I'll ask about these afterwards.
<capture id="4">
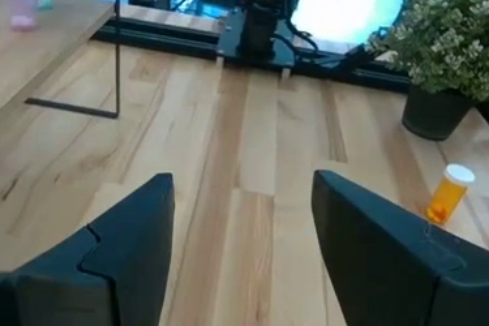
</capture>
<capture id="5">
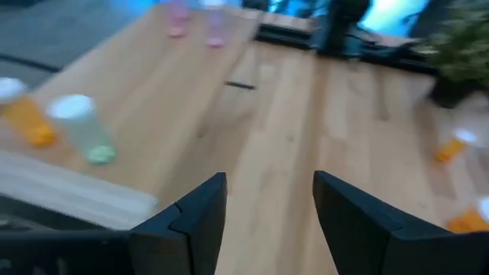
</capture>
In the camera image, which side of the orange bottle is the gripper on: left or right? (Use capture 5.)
right

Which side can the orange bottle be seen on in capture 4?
right

